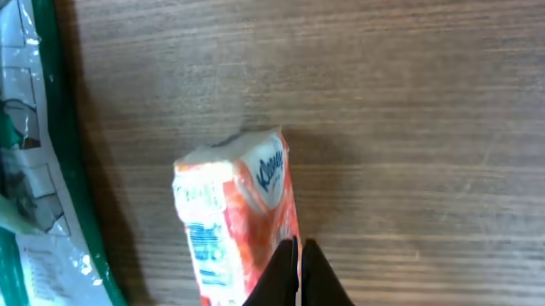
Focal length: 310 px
Prompt: How far ahead along the tool axis is the green package from the TCP?
(A) 2 inches (B) 3 inches
Response: A

Prompt: Alignment to the green package, two components please: lateral and vertical.
(A) 5 inches to the right, 3 inches up (B) 5 inches to the left, 3 inches up (C) 5 inches to the left, 3 inches down (D) 5 inches to the right, 3 inches down
Response: C

